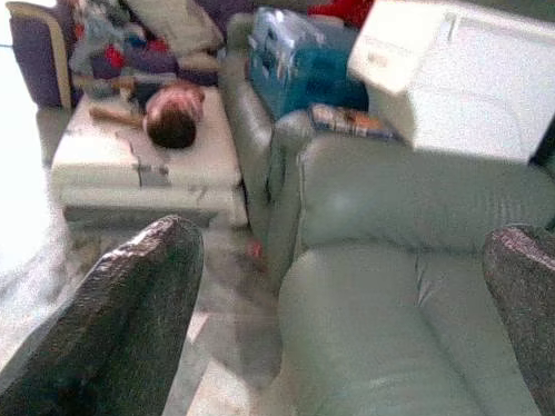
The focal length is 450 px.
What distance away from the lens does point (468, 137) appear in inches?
38.32

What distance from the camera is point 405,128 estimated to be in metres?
0.992

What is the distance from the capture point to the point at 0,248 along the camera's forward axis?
137.9 centimetres

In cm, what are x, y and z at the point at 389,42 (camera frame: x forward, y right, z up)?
(100.5, 25.3, 37.1)

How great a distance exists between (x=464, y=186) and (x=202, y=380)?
2.422 feet

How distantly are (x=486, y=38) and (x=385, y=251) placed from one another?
0.467 meters

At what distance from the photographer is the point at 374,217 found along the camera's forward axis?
0.862 meters

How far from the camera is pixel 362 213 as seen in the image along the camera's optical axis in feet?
2.812

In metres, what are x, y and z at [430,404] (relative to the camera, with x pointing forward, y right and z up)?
(0.613, 0.214, -0.273)

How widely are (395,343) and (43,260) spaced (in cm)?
108.8

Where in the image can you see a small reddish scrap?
[255,249]

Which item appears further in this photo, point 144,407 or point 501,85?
point 501,85

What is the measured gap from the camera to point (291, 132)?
1069mm

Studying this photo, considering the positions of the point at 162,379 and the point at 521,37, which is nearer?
the point at 162,379

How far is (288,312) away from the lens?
33.12 inches

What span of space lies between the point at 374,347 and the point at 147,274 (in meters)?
0.667

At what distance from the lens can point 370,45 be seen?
108.9 centimetres

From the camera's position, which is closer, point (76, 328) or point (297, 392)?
point (76, 328)
